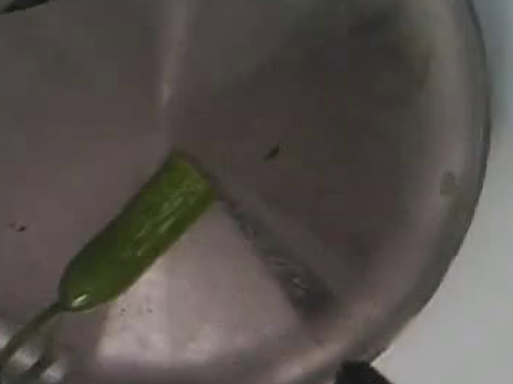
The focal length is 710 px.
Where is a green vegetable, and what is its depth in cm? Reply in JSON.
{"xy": [178, 194], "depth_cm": 28.5}
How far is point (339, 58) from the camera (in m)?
0.290
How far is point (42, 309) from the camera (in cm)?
30.9
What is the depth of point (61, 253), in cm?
30.9
